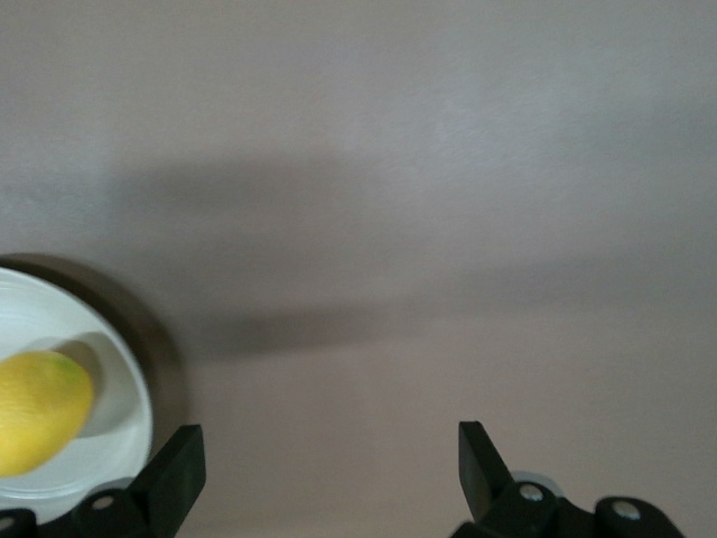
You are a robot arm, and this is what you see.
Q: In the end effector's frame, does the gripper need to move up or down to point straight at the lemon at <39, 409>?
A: The gripper should go down.
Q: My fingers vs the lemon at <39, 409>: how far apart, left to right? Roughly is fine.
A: Best guess: 18cm to the left.
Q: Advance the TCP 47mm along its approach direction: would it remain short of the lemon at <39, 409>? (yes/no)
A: yes
